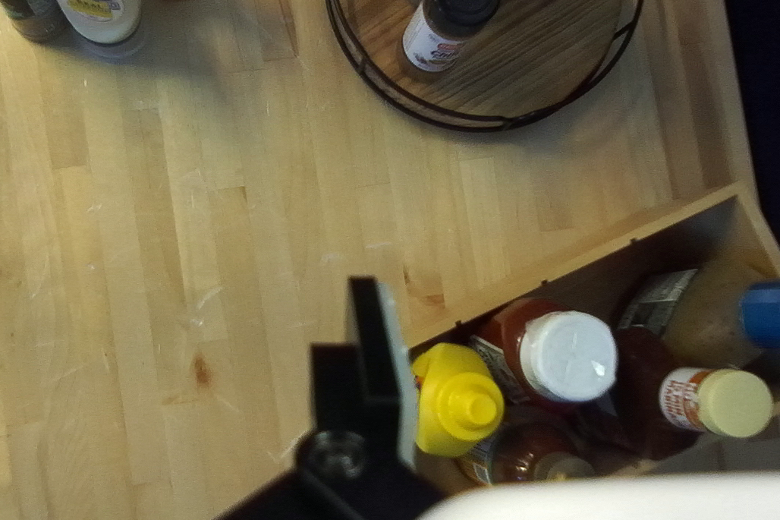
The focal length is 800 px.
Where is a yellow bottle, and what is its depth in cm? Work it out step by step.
Location: (459, 406)
Opposite edges: (455, 344), (462, 455)
Size in the image = sqrt((462 - 455)^2 + (455 - 344)^2) = 111 px
Actual size ≈ 6.9 cm
Depth = focal length * actual size / size in the image = 800 * 6.9 / 111 = 49.7 cm
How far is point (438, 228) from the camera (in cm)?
61.7
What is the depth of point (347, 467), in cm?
11.2
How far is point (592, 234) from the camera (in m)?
0.628
